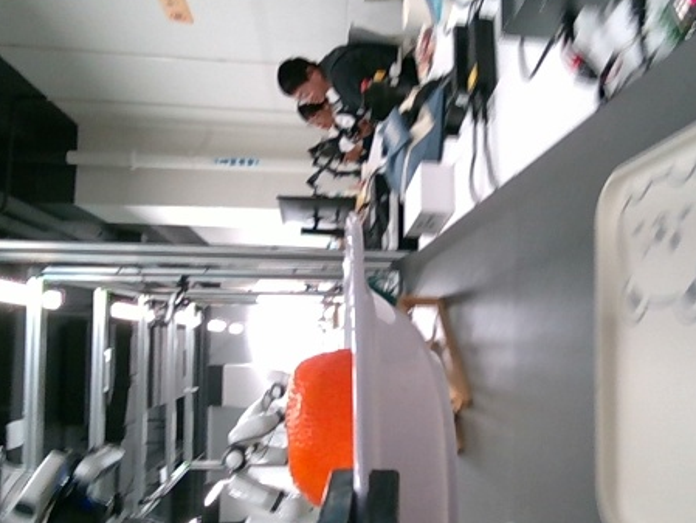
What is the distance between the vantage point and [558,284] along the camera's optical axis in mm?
574

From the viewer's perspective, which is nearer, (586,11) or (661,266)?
(661,266)

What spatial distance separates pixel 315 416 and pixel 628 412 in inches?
11.95

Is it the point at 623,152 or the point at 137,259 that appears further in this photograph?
the point at 137,259

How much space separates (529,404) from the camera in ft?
2.080

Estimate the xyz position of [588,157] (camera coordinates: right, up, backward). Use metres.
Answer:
(0.213, 0.092, -0.524)

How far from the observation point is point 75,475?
2.545 feet

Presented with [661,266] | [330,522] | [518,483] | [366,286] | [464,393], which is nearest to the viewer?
[330,522]

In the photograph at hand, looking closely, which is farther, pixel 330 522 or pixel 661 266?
pixel 661 266

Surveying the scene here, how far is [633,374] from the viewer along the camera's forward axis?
0.417 meters

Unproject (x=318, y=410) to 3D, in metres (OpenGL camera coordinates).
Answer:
(-0.011, -0.054, -0.216)

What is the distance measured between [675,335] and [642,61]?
21.0 centimetres

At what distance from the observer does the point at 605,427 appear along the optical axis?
436 mm

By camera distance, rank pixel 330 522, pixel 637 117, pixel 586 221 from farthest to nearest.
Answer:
pixel 586 221, pixel 637 117, pixel 330 522

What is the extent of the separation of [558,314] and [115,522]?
0.628m

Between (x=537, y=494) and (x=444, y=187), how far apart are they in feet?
2.191

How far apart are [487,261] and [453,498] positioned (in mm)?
685

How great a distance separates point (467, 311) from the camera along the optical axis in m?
0.934

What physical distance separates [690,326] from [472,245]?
0.571 m

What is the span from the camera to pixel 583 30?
1.768ft

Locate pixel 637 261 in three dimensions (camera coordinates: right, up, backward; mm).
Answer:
(211, 0, -423)

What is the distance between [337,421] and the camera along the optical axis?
0.696 ft

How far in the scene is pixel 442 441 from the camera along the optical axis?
180mm
